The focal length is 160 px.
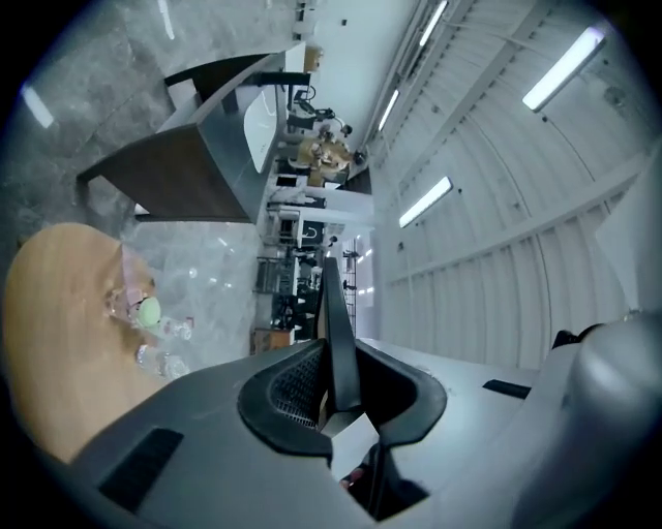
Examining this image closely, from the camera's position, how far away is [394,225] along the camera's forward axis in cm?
341.8

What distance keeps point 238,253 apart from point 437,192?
9.205 feet

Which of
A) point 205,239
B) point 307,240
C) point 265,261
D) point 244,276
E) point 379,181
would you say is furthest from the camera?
point 379,181

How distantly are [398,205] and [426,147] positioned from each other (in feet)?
4.47

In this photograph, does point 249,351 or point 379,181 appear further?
point 379,181

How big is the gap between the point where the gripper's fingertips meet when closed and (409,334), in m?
3.13

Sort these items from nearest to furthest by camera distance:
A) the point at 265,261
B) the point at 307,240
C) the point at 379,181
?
1. the point at 265,261
2. the point at 307,240
3. the point at 379,181

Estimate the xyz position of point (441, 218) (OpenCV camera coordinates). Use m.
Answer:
(1.586, -0.673, 2.072)

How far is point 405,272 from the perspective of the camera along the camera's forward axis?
9.018ft

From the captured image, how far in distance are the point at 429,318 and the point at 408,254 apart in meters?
1.24

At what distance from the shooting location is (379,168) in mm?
4102

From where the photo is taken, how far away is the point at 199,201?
0.44 meters

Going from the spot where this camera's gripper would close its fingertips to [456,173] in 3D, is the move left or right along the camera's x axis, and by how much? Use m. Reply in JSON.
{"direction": "right", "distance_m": 1.681}

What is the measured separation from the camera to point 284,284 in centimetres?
302.4

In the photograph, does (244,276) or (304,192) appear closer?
(244,276)

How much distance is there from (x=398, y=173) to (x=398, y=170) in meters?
0.06

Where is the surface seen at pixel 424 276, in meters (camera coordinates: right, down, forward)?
(1.469, 0.225, 2.406)

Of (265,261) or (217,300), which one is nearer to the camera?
(217,300)

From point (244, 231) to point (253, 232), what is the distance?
0.38 meters

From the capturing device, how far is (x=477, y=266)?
148.0cm

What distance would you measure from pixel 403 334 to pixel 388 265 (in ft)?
5.02

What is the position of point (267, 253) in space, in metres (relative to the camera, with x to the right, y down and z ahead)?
(-1.479, -0.200, 3.214)

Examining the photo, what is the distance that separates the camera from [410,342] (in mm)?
2558

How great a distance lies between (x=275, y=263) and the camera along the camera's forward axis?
308.0 cm

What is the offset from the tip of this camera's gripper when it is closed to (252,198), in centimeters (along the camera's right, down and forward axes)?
(-34.6, -31.4, 45.8)

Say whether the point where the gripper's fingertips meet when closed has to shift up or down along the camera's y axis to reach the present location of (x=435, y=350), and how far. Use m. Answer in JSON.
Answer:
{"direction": "down", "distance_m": 1.271}

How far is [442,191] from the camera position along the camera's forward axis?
1.69 m
